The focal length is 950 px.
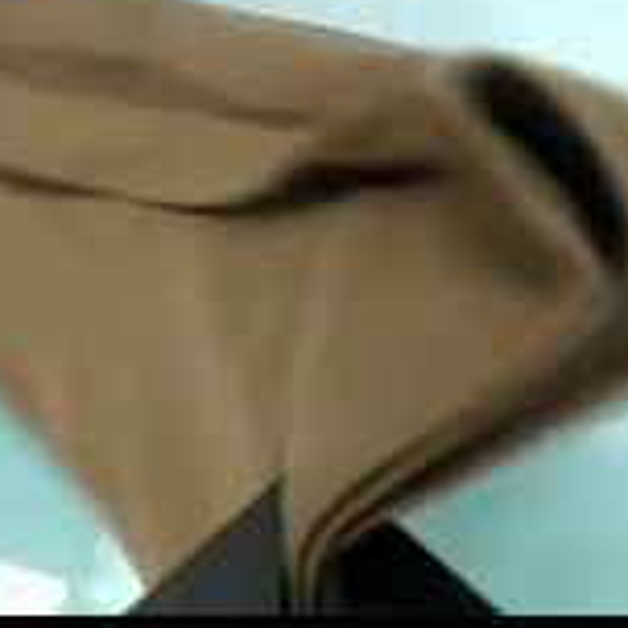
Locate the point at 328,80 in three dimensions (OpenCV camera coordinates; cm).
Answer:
(0.5, -7.4, 30.0)

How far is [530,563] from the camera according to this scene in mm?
311

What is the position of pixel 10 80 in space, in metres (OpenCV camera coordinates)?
(-0.107, -0.083, 0.334)

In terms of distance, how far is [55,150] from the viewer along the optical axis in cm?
32.8

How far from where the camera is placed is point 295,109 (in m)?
0.302

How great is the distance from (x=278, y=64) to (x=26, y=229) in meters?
0.107

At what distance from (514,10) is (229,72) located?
0.303 ft

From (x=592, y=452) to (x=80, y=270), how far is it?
0.594ft

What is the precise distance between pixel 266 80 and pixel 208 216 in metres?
0.048

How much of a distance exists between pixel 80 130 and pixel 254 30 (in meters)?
0.069

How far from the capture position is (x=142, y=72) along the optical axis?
12.62 inches

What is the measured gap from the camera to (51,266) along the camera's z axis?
332mm

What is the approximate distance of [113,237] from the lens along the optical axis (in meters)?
0.325

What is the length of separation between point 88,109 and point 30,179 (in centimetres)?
3.3

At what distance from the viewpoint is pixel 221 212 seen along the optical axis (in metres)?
0.311

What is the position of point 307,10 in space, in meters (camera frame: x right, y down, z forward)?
(-0.002, -0.101, 0.315)

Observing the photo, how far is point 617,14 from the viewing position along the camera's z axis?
27.0 centimetres

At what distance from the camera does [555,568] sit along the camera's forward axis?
308 mm
